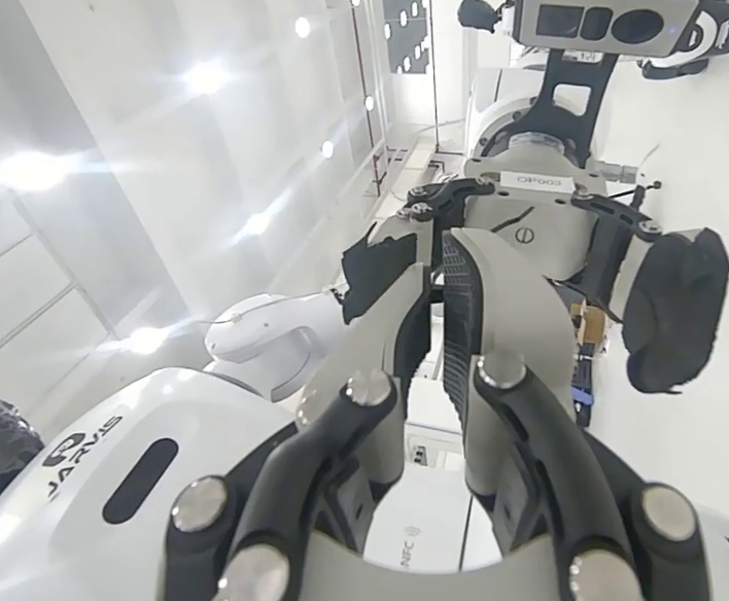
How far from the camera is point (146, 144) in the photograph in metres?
4.63

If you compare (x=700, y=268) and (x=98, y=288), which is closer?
(x=700, y=268)

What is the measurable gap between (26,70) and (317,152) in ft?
11.29

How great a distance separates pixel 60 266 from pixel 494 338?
16.049 ft

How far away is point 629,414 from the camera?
3172 millimetres

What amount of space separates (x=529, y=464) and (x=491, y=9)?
3.23 m

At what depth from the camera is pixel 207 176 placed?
524.7cm

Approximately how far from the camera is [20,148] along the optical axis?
3880 millimetres

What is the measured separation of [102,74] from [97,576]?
15.891ft

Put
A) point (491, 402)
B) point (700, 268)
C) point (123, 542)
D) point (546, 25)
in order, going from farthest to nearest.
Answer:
point (123, 542)
point (546, 25)
point (700, 268)
point (491, 402)

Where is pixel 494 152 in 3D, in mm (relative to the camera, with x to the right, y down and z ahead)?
(76, -85, 248)

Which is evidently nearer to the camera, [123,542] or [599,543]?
[599,543]

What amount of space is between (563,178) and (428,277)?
0.415 ft

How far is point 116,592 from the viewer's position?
1.220ft

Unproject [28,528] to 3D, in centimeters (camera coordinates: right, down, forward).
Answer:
(-23.5, 16.1, 38.9)

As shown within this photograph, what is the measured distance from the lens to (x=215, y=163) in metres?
5.29

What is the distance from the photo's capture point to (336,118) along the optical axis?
683.4 centimetres

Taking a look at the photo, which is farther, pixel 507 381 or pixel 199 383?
pixel 199 383

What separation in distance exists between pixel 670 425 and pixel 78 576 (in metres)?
2.85

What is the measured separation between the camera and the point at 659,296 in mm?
148

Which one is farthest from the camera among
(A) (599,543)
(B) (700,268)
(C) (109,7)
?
(C) (109,7)

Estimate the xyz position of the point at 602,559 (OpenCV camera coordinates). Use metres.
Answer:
(0.031, 0.033, 0.057)

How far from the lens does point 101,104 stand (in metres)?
4.25
